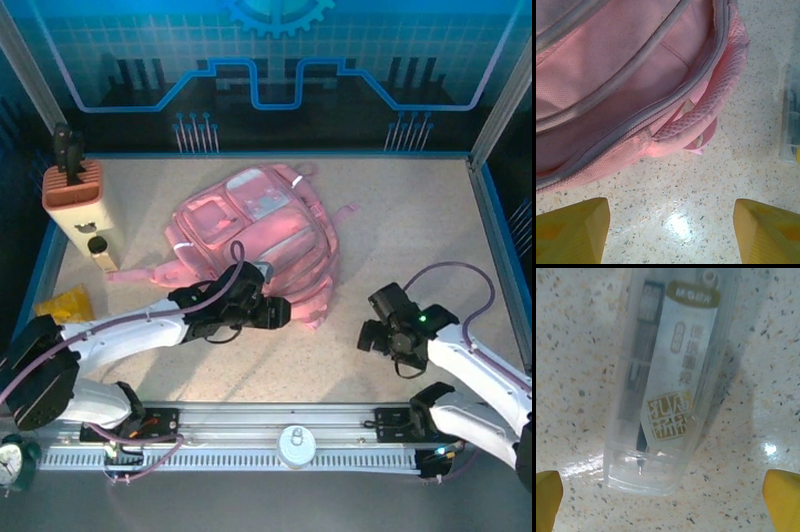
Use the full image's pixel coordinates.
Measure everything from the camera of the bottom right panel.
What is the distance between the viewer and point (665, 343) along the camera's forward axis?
0.329 ft

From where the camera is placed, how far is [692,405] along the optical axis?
10.1cm

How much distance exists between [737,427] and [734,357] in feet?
0.124

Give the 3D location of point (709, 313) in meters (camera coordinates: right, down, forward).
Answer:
(0.019, -0.040, 0.100)

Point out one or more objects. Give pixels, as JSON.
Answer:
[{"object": "clear plastic case", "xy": [669, 378]}]

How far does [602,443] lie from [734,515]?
3.55 inches

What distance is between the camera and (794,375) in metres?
0.111

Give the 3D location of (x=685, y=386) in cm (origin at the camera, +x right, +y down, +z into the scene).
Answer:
(0.8, -0.6, 9.9)

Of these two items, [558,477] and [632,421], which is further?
[632,421]

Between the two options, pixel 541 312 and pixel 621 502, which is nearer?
pixel 541 312

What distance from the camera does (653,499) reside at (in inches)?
5.10

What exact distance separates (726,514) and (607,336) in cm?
12.3

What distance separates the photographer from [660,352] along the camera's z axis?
100 millimetres

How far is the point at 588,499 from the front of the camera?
0.429 ft

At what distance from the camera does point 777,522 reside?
0.085 m

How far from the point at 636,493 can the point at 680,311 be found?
105mm

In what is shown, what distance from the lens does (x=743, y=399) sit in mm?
114
